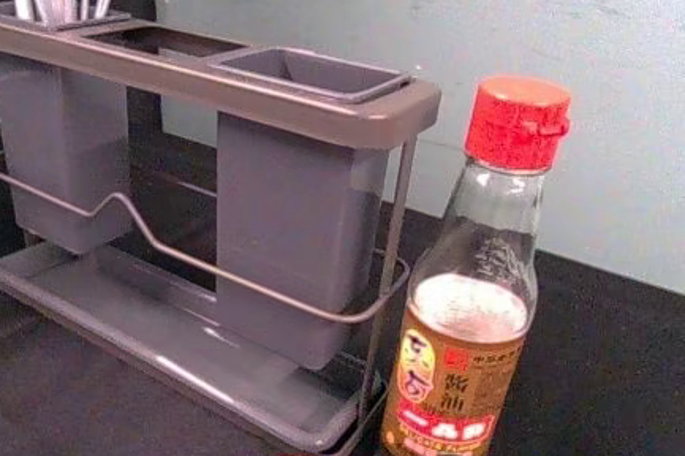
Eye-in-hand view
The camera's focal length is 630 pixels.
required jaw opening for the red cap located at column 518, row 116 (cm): 3
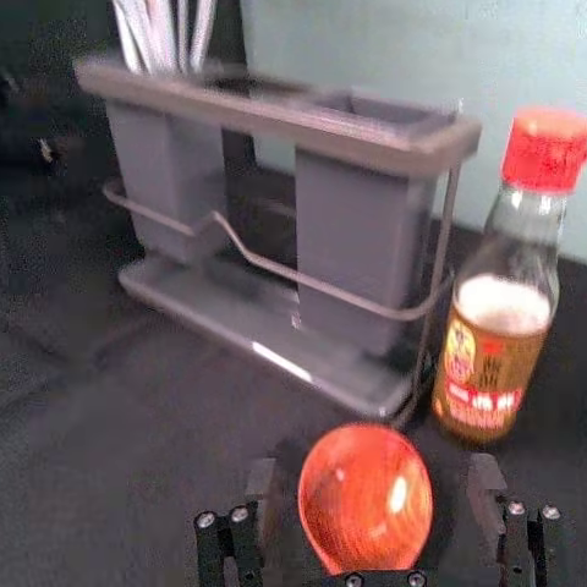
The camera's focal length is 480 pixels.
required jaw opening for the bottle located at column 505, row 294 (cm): 4
